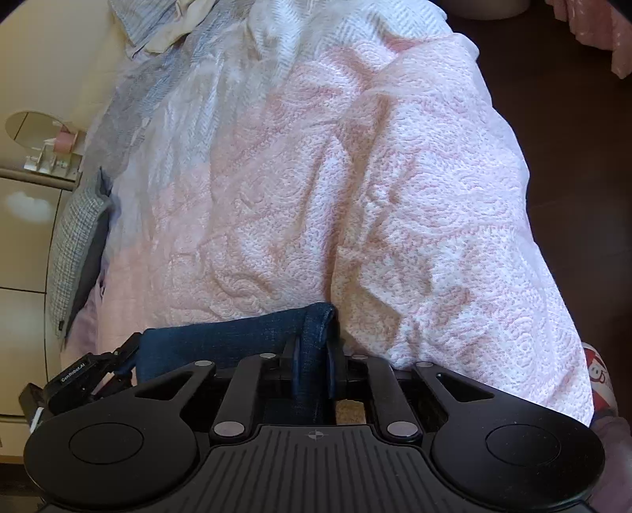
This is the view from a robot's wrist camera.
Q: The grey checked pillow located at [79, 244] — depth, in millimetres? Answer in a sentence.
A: The distance from the camera to the grey checked pillow located at [79, 244] is 485 millimetres.
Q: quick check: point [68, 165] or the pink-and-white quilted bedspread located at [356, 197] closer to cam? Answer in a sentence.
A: Checking point [68, 165] against the pink-and-white quilted bedspread located at [356, 197], the one with less depth is the pink-and-white quilted bedspread located at [356, 197].
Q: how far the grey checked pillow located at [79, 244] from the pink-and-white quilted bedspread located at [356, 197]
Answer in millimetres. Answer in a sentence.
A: The pink-and-white quilted bedspread located at [356, 197] lies at a distance from the grey checked pillow located at [79, 244] of about 621 millimetres.
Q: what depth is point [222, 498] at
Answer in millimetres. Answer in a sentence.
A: The distance from the camera to point [222, 498] comes out to 37 millimetres.
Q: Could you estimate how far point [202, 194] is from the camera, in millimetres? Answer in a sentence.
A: Seen from the camera, point [202, 194] lies at a depth of 261 millimetres.
